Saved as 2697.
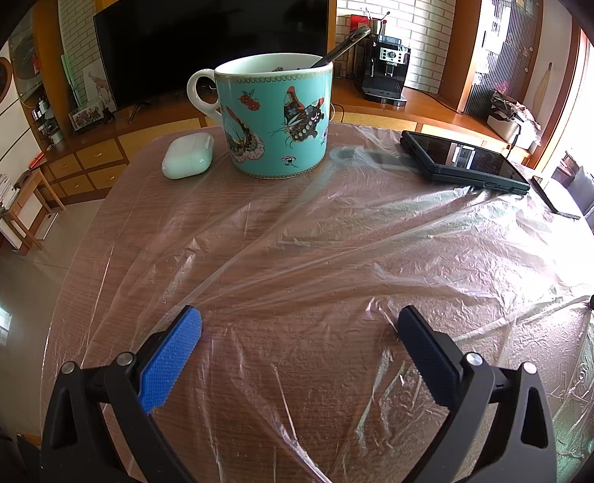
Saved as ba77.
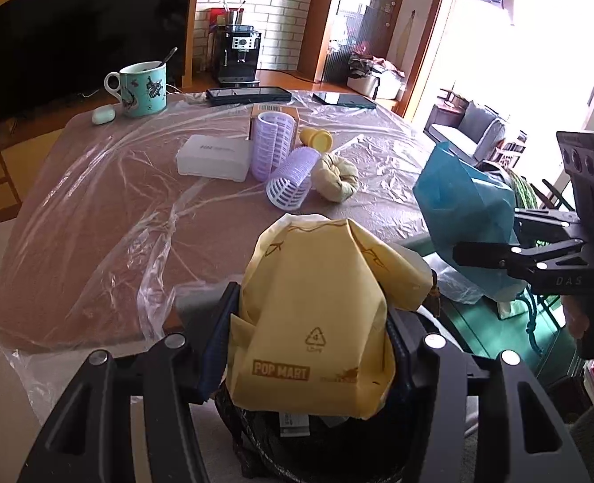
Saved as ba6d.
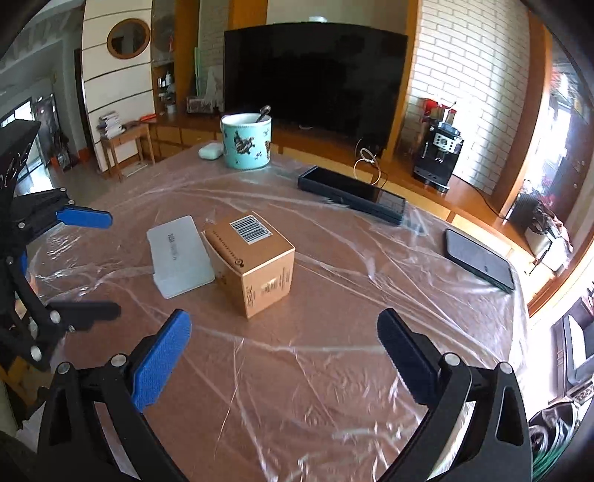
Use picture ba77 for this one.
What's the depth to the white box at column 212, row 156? 27.4 centimetres
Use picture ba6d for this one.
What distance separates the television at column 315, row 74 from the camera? 106.8 centimetres
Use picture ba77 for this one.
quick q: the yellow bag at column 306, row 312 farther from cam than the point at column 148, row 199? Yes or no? no
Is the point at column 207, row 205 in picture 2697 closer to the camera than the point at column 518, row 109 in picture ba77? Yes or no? yes
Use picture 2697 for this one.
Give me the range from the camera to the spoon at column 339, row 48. 11.2 centimetres
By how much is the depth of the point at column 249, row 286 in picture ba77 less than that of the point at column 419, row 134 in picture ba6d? 113.7 centimetres
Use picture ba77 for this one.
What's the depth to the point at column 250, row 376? 7.1 centimetres
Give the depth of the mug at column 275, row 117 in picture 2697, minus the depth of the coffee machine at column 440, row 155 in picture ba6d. -79.5 centimetres
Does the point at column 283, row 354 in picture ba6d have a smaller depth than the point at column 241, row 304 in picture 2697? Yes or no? no
